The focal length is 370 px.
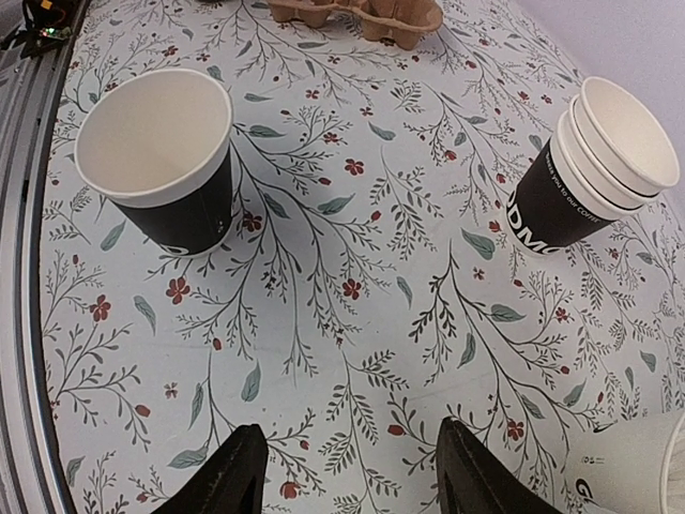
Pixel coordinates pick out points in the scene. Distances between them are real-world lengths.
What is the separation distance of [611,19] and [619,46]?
0.146ft

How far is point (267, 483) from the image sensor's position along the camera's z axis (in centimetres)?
19.6

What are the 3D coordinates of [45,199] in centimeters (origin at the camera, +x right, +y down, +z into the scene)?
(-26.3, -4.8, 24.5)

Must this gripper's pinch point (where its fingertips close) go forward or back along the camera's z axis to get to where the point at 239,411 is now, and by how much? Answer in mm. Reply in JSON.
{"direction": "forward", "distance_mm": 119}

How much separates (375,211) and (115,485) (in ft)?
0.913

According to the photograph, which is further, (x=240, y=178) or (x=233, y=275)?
(x=240, y=178)

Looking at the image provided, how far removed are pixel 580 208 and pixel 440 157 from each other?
142 millimetres

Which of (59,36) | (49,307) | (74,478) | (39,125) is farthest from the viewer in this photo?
(59,36)

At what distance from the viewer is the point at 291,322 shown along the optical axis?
0.786 feet

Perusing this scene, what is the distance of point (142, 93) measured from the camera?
178mm

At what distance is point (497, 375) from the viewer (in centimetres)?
24.3

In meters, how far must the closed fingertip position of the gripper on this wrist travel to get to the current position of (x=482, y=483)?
0.042

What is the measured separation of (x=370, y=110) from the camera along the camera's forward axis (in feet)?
1.065

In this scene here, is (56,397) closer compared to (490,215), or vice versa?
(56,397)

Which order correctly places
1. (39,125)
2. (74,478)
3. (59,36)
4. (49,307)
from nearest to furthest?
(74,478), (49,307), (39,125), (59,36)

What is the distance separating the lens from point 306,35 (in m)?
0.362

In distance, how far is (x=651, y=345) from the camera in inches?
10.70

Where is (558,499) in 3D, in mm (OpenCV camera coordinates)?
(169, 193, 208)

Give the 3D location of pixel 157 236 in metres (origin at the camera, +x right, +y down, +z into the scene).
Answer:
(-0.110, -0.011, 0.198)

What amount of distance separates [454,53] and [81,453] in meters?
0.539

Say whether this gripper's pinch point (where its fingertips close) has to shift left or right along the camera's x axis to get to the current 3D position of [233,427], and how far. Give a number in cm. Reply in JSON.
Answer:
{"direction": "left", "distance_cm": 7.1}

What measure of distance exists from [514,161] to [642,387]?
0.261 metres

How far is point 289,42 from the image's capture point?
354 mm

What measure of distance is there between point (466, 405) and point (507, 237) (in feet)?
0.477

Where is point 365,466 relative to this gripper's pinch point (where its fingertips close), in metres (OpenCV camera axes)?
(0.013, 0.084, 0.115)

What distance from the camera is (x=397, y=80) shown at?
0.348 m
